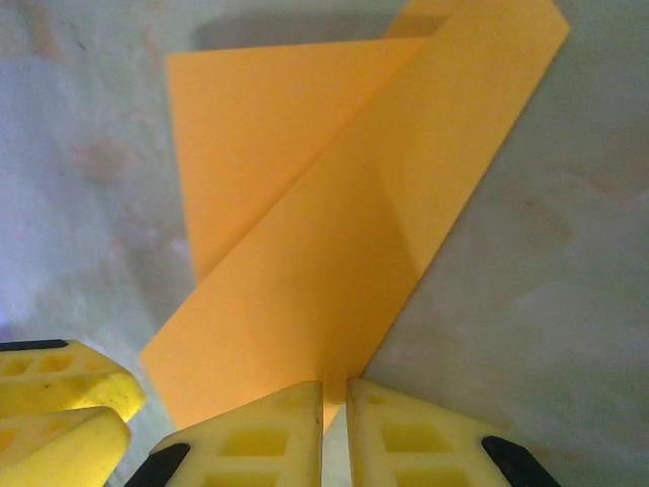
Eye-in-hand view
(1) depth of the point at (x=137, y=226)
Solution: 15.0cm.
(2) whats closer to the camera the point at (x=342, y=257) or the point at (x=236, y=266)
Solution: The point at (x=342, y=257).
(3) For this image, determine the depth of the point at (x=475, y=344).
Solution: 7.0cm.
(4) What distance separates the point at (x=273, y=70) from the camera?
Solution: 7.7cm.
(5) Depth estimate for the point at (x=464, y=399), please.
Solution: 7.4cm.
(6) the camera and the point at (x=480, y=295) more than 10cm apart? True or false?
Solution: False.
(7) The point at (x=137, y=226) and the point at (x=236, y=266): distance?
Solution: 7.0cm.
